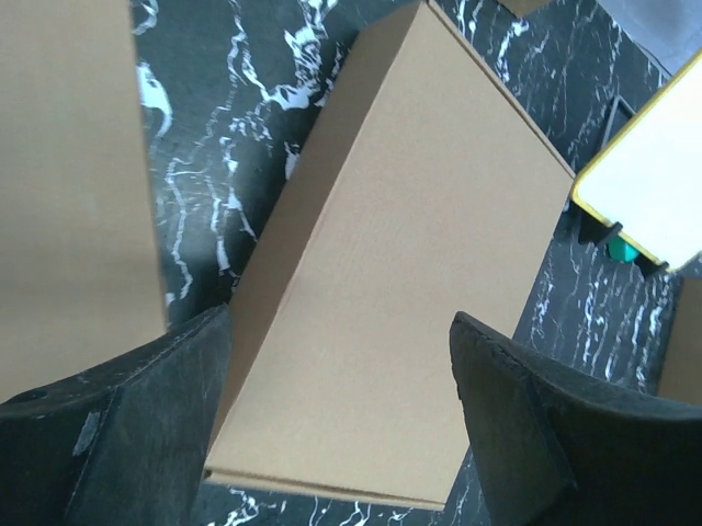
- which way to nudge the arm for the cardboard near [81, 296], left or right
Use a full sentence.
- For alignment with the cardboard near [81, 296], the direction of travel is left.
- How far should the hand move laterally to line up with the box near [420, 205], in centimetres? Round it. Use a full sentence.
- The lateral offset of the box near [420, 205] from the gripper fingertips is 4 centimetres right.
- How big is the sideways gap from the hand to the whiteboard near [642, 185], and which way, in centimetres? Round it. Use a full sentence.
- The lateral offset of the whiteboard near [642, 185] from the gripper fingertips is 28 centimetres right.
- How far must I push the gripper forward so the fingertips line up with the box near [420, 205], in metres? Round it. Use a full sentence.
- Measured along the approach axis, the fingertips are short of the box near [420, 205] by 0.10 metres.
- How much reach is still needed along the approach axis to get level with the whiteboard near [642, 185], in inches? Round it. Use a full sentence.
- The gripper's remaining advance to be level with the whiteboard near [642, 185] is 9 inches.
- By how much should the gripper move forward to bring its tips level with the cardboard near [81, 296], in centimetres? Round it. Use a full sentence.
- For the fingertips to be even with the cardboard near [81, 296], the arm must advance 2 centimetres.
